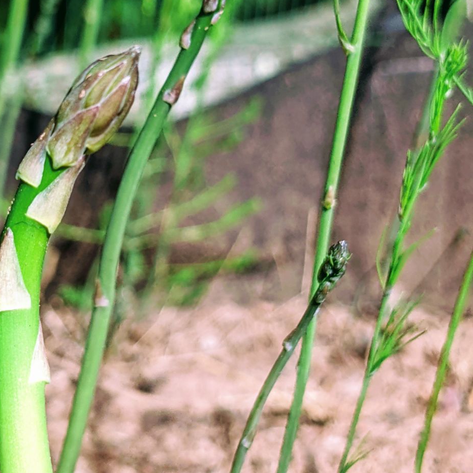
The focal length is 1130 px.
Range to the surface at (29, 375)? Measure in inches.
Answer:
Approx. 11.7 in.
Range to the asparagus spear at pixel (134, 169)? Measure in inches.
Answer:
Approx. 13.7 in.
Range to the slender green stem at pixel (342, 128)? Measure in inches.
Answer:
Approx. 14.3 in.
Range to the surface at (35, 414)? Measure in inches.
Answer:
Approx. 11.7 in.
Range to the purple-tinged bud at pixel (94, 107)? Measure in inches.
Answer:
Approx. 12.2 in.
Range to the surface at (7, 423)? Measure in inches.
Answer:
Approx. 11.6 in.
